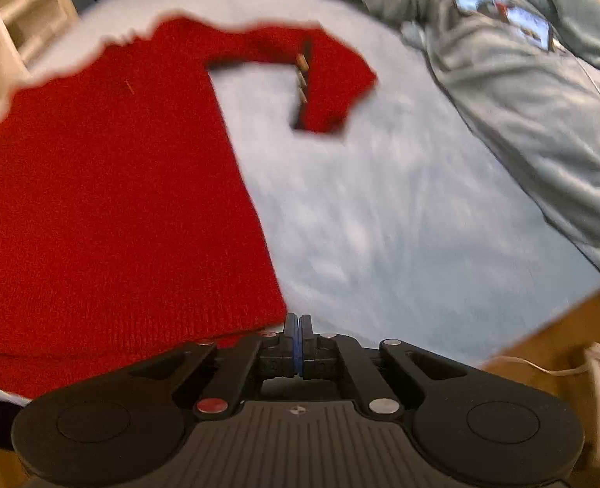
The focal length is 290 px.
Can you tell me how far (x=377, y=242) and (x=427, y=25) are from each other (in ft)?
1.511

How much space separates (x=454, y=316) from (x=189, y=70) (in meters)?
0.418

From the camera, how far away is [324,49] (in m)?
0.326

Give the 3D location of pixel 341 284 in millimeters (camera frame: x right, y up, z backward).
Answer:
(33, -32, -230)

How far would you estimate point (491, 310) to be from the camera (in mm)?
227

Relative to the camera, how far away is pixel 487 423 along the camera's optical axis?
0.043 m

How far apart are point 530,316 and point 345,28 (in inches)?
21.91

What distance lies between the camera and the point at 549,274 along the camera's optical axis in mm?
248

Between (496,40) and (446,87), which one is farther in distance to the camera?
(446,87)

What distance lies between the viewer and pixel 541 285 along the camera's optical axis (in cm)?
24.2

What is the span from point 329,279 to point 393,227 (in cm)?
7.9

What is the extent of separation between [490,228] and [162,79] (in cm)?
43.3

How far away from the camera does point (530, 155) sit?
262 millimetres

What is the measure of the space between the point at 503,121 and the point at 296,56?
0.942 ft

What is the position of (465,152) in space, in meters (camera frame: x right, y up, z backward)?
(0.205, 0.115, -0.308)

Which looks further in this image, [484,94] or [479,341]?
[484,94]

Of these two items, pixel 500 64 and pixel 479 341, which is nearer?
pixel 479 341

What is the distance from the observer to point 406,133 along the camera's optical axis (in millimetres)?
312

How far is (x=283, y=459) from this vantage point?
0.041 metres

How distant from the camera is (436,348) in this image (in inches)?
8.30

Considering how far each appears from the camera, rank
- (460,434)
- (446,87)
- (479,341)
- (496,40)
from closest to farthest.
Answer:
(460,434)
(479,341)
(496,40)
(446,87)

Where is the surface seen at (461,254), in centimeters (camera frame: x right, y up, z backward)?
(15.4, -0.8, -24.9)

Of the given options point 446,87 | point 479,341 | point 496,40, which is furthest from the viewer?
point 446,87
